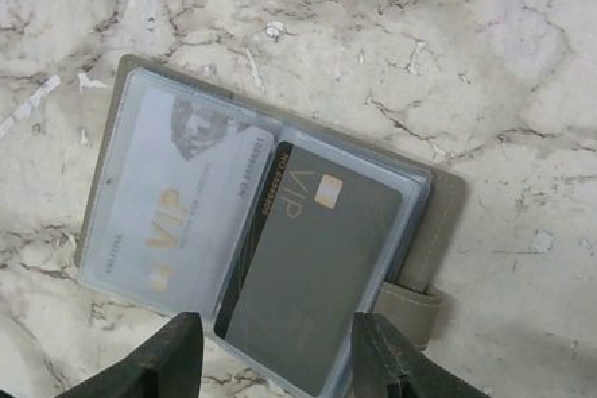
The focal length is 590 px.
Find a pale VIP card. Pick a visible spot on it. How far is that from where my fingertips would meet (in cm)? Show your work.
Where the fingertips would meet: at (278, 324), depth ≈ 14.9 cm
Pale VIP card: at (198, 153), depth ≈ 23.3 cm
Ahead = object depth − fingertip depth = 23.3 − 14.9 = 8.4 cm
Right of the fingertips ≈ -3.6 cm
Down from the fingertips ≈ -5.8 cm
Distance = √(ahead² + right² + down²) = √(8.4² + (-3.6)² + (-5.8)²) = 10.8 cm
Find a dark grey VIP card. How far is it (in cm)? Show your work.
Position in the image: (334, 208)
Edges: (269, 367), (349, 170)
Apparent span = √((349 − 269)² + (367 − 170)²) = 213 px
True span ≈ 8.4 cm
Distance = focal length × true span ÷ apparent span = 590 × 8.4 ÷ 213 = 23.3 cm
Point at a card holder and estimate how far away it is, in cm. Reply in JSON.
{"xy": [406, 301], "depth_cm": 20.8}
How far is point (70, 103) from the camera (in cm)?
27.8
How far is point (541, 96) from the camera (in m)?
0.197
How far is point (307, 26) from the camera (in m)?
0.226
